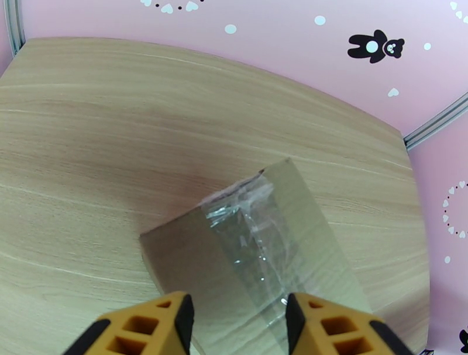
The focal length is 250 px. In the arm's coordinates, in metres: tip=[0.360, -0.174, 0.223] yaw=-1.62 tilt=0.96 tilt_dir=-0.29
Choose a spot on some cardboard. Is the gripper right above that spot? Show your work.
Cardboard: pixel (272, 247)
Going straight down, the gripper lands at: (209, 297)
Error right in the image ≈ 0.040 m
Error up in the image ≈ 0.034 m
Image right, in the arm's axes = (cos(yaw), sin(yaw)) = (cos(-1.62), sin(-1.62)) = (-0.049, -0.999)
Image up, in the arm's axes = (-sin(yaw), cos(yaw)) = (0.999, -0.049)
Move = error right × image right + error up × image up = 0.040 × (-0.049, -0.999) + 0.034 × (0.999, -0.049) = (0.032, -0.042) m
Target = tip + move = (0.360, -0.174) + (0.032, -0.042) = (0.392, -0.216) m
Length of the move = √(0.032² + (-0.042)²) = 0.053 m
Lined up (within 0.02 m)? 0.053 ≥ 0.02, so no
